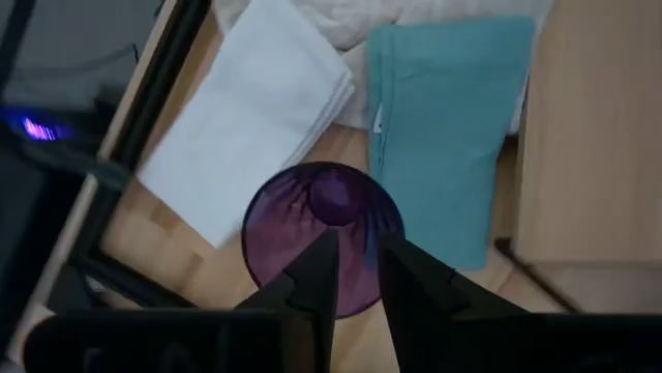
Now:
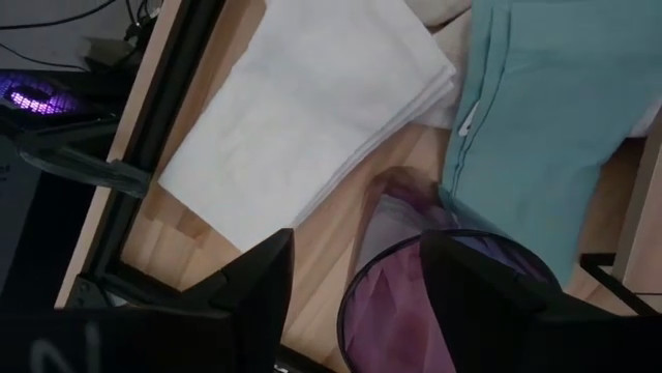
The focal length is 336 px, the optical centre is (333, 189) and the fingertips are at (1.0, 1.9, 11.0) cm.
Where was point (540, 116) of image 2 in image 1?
[433, 115]
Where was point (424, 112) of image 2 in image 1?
[340, 112]
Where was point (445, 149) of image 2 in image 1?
[368, 146]
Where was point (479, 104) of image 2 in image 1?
[383, 105]
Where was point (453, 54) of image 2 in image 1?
[357, 67]
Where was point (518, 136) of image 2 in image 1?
[422, 133]
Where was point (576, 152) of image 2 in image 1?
[469, 147]
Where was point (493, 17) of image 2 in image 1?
[382, 38]
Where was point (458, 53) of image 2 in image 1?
[361, 66]
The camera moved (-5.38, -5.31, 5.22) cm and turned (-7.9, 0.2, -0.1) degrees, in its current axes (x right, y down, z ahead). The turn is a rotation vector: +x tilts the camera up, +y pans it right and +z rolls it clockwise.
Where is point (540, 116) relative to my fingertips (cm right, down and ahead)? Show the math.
In image 1: (433, 115)
Lens distortion: small
With the camera's turn undone = (433, 115) rotated by (7.9, -0.2, 0.1) degrees = (436, 65)
Shift in x = 436 - 540 = -104 px
Pixels from centre = 436 - 333 = 103 px
Depth = (focal length * move right - pixels from centre * move ahead) / shift = (336 * (-5.38) - 103 * 5.22) / (-104) = (-1807.68 - 537.66) / (-104) = -2345.34 / (-104) = 22.6 cm
Right of the camera ~ 14.1 cm
Down from the camera ~ -5.0 cm
Offset = (right, down, depth) - fingertips = (14.1, -5.0, 22.6) - (1.0, 1.9, 11.0) = (13.1, -6.9, 11.6) cm
Would the fingertips close on that exact spot? no
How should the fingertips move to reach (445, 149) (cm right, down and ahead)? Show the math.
In image 1: (368, 146)
Lens distortion: small
With the camera's turn undone = (368, 146) rotated by (7.9, -0.2, 0.1) degrees = (368, 98)
Shift in x = 368 - 445 = -77 px
Pixels from centre = 368 - 333 = 35 px
Depth = (focal length * move right - pixels from centre * move ahead) / shift = (336 * (-5.38) - 35 * 5.22) / (-77) = (-1807.68 - 182.7) / (-77) = -1990.38 / (-77) = 25.8 cm
Right of the camera = (x - centre x) * depth / focal length = (445 - 333) * 25.8 / 336 = 8.6 cm
Down from the camera = (y - centre y) * depth / focal length = (149 - 189) * 25.8 / 336 = -3.1 cm
Offset = (right, down, depth) - fingertips = (8.6, -3.1, 25.8) - (1.0, 1.9, 11.0) = (7.6, -5.0, 14.8) cm
Would the fingertips close on that exact spot? no
